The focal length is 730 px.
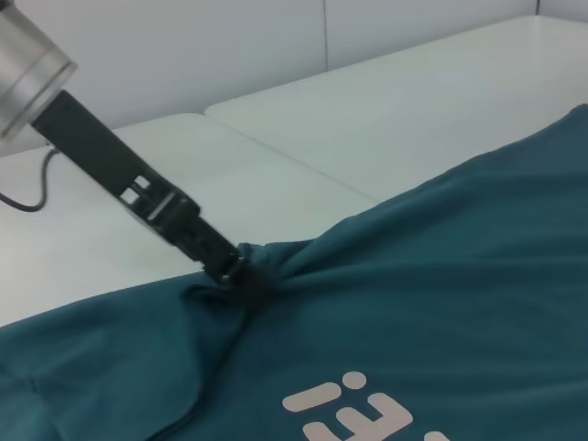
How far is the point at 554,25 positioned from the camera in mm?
1222

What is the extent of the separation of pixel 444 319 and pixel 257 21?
0.661 metres

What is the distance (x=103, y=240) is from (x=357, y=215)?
0.232 m

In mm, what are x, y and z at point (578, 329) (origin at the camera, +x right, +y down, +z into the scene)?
(179, 69, 464)

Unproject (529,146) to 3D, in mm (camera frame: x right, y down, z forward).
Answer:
(238, -75, 751)

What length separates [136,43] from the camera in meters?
0.945

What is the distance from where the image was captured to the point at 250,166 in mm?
790

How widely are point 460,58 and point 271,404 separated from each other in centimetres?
80.3

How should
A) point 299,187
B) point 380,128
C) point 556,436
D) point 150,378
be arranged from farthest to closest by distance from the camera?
1. point 380,128
2. point 299,187
3. point 150,378
4. point 556,436

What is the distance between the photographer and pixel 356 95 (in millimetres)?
982

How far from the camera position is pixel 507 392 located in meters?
0.413

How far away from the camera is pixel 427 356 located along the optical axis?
449 millimetres

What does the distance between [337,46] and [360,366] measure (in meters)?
0.760

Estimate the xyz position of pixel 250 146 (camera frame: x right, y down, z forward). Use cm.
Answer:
(-5.1, -8.5, 84.3)

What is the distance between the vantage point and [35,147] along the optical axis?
916 millimetres

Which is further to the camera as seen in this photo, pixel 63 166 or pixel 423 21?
pixel 423 21

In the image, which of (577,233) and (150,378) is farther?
(577,233)

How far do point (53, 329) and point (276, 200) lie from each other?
0.894ft

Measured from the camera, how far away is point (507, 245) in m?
0.566

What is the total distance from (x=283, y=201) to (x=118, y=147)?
0.947 ft

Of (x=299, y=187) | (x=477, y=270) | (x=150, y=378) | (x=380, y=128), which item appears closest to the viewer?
(x=150, y=378)

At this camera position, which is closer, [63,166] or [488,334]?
[488,334]

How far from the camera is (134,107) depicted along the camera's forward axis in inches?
38.49
